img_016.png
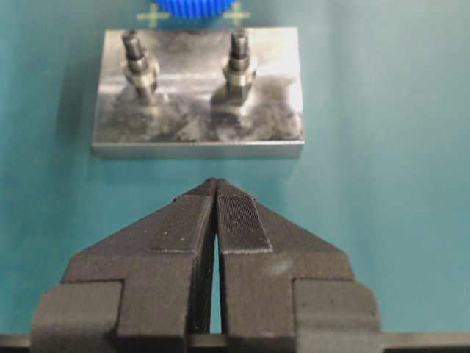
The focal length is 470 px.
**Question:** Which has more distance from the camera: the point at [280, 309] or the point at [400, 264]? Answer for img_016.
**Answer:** the point at [400, 264]

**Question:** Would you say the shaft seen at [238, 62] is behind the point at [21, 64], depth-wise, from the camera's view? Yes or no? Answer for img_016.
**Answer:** no

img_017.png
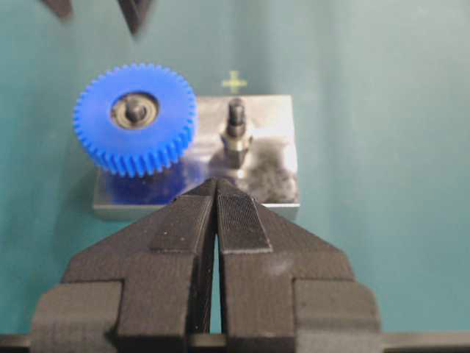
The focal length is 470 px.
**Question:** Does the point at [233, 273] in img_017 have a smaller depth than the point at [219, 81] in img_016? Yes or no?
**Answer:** yes

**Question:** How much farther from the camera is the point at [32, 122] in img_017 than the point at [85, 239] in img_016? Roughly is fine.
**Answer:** 3 in

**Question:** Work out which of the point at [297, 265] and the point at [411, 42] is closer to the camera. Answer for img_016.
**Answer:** the point at [297, 265]

